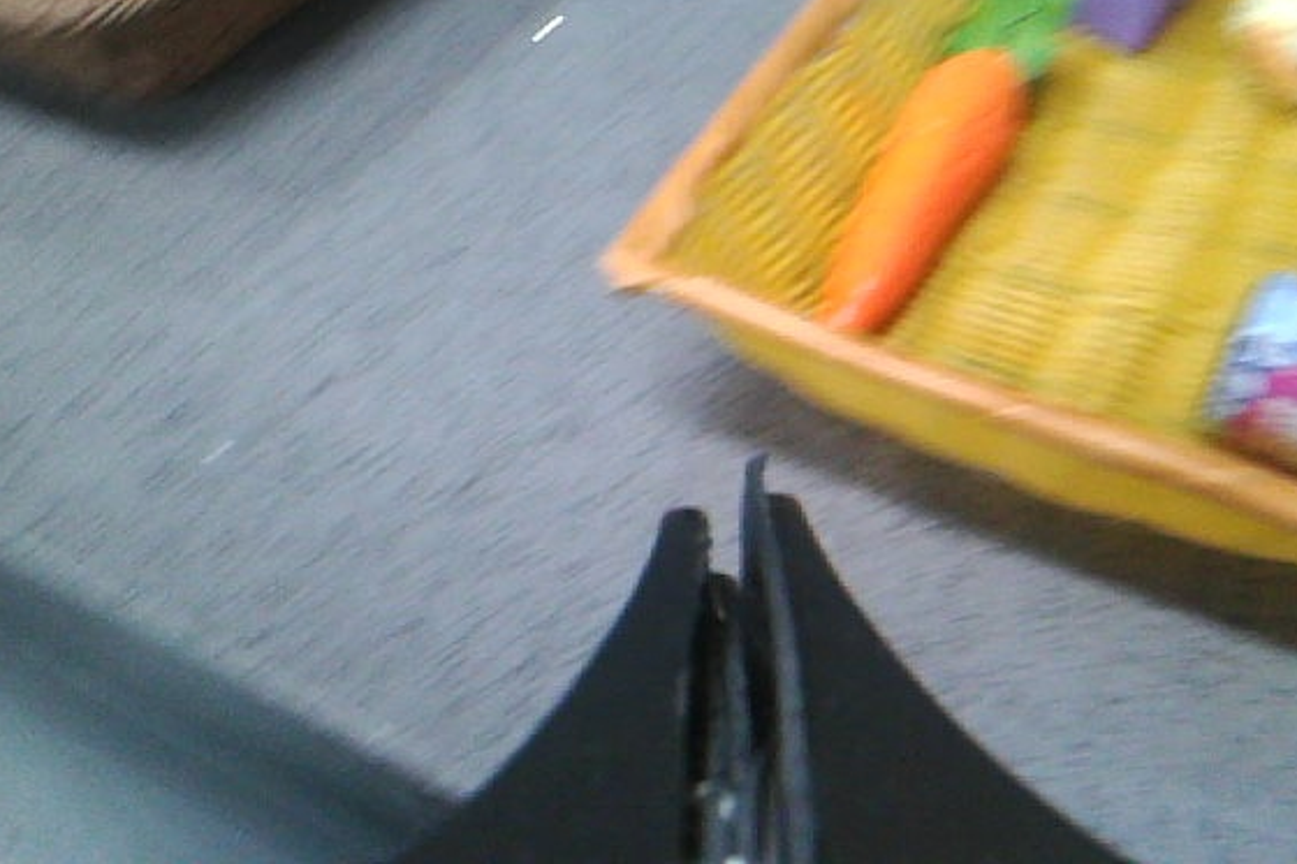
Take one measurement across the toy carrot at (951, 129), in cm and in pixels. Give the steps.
True span ≈ 4.1 cm
Edge pixels: (902, 105), (1005, 157)
Span in the image = √((1005 − 902)² + (157 − 105)²) = 115 px
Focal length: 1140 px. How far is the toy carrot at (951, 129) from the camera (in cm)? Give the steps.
Depth = focal length × true span ÷ span in the image = 1140 × 4.1 ÷ 115 = 40.6 cm
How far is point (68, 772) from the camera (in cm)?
30.2
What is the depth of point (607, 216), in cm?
42.2
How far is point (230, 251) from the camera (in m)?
0.41
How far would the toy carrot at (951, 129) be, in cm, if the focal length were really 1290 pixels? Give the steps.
Depth = focal length × true span ÷ span in the image = 1290 × 4.1 ÷ 115 = 46.0 cm
